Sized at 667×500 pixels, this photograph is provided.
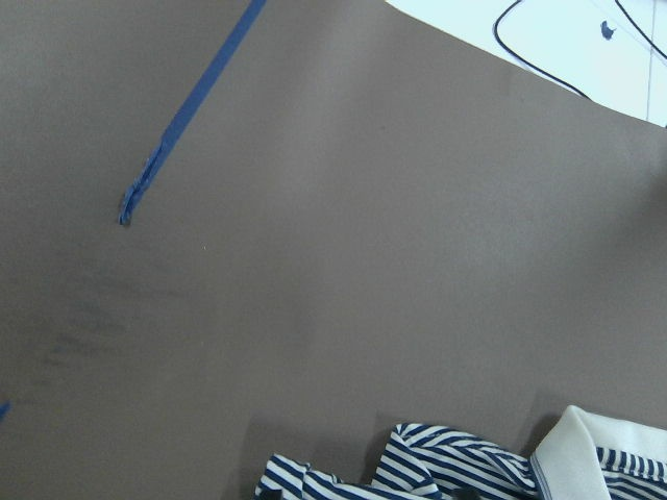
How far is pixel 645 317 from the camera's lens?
0.329 m

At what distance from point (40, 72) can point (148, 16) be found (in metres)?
0.083

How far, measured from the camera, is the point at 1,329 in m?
0.241

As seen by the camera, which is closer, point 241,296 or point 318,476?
point 318,476

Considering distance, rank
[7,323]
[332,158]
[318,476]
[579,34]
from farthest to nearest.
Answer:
[579,34]
[332,158]
[7,323]
[318,476]

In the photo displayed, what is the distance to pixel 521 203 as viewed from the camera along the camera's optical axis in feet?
1.125

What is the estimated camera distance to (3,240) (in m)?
0.258

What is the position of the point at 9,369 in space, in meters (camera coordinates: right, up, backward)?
(-0.158, -0.057, -0.235)

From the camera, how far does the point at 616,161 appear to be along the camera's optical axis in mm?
379

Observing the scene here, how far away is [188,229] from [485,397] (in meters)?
0.199

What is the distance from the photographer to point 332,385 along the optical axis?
0.266 m

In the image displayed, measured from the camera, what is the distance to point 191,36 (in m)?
0.336

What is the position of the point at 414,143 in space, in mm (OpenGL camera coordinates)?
(57, 78, -343)

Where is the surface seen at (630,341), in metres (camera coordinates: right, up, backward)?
(0.195, -0.058, -0.319)

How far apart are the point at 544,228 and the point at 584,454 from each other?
5.84 inches

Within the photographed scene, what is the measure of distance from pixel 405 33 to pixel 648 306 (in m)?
0.269

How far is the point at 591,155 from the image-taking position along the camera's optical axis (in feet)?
1.233

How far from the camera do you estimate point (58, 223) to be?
0.878 ft

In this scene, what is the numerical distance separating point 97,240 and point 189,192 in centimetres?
5.8

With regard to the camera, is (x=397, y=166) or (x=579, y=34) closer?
(x=397, y=166)

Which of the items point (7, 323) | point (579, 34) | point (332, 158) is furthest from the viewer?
point (579, 34)

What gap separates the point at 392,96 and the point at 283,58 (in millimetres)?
82

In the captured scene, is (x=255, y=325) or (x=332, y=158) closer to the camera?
(x=255, y=325)
